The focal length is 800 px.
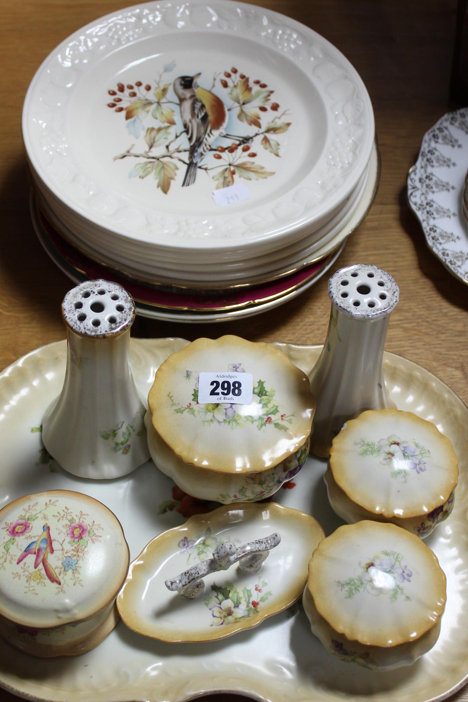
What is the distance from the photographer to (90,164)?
76cm

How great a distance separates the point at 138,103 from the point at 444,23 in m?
0.46

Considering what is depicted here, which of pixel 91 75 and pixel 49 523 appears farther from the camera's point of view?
pixel 91 75

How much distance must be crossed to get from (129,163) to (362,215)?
0.23 meters

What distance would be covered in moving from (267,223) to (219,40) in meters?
0.30

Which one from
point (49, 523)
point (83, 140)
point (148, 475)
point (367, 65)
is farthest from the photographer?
point (367, 65)

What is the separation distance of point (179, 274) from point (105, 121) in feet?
0.74

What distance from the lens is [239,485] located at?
0.57 metres

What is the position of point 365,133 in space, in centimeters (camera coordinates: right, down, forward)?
(12, -21, 76)

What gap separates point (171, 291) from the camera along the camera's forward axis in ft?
2.28

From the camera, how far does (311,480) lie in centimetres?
65

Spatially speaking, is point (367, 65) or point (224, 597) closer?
point (224, 597)

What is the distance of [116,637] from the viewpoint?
564 millimetres

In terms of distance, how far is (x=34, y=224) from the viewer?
0.79 meters

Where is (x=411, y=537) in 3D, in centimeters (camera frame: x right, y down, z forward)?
(12, 12, 54)

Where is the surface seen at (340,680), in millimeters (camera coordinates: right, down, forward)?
(71, 221, 546)

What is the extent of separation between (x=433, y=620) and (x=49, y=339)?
42 cm

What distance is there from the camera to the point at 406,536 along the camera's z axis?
0.54 metres

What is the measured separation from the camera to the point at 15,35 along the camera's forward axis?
1.00 metres

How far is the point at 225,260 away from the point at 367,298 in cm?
16

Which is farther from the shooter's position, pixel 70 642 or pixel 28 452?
pixel 28 452

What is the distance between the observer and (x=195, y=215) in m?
0.71

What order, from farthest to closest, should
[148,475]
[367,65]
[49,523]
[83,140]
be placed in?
[367,65] → [83,140] → [148,475] → [49,523]
